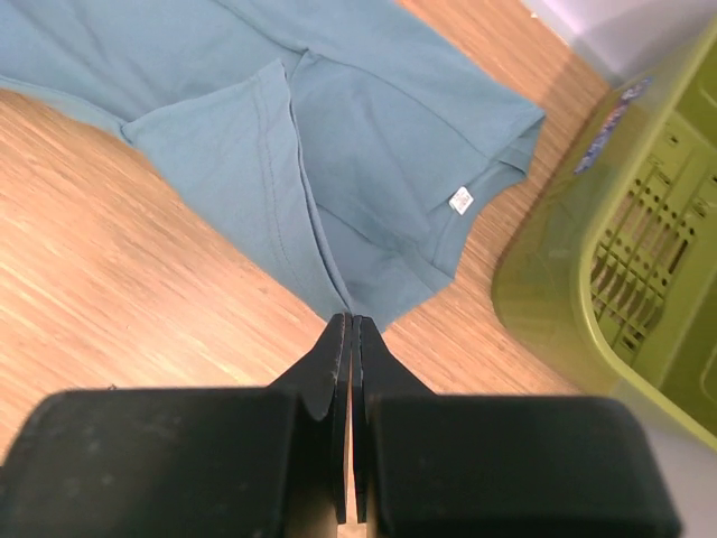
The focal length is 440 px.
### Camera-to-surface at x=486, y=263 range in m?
0.482 meters

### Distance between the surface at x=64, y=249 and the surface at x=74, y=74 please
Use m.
0.158 meters

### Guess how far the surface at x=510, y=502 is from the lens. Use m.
0.029 meters

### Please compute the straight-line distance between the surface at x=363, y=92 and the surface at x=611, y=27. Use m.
0.321 meters

